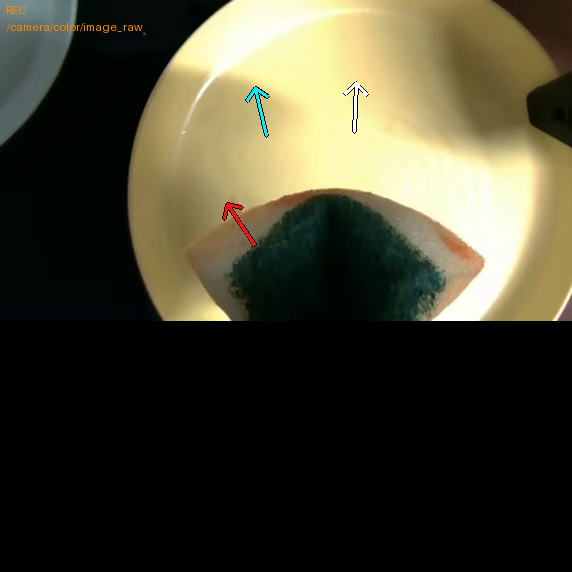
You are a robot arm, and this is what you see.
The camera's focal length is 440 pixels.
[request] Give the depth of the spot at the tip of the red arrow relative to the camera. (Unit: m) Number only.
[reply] 0.182
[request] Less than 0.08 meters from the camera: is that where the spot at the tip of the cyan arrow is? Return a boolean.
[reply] false
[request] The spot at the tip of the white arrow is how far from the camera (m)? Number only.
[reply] 0.188
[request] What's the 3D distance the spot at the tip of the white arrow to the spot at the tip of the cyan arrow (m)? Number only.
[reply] 0.043
